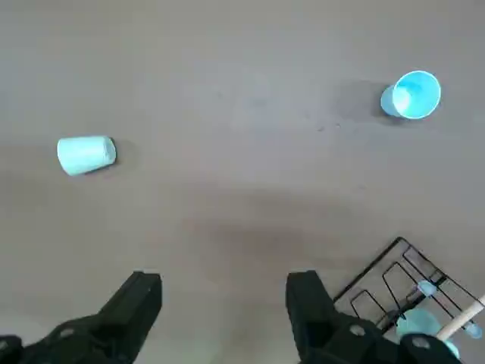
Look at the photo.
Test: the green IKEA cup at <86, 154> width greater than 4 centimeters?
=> yes
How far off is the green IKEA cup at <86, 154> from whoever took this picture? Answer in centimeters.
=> 55.1
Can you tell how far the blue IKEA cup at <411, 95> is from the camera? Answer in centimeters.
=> 53.1
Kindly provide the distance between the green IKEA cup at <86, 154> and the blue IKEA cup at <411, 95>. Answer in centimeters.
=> 61.4
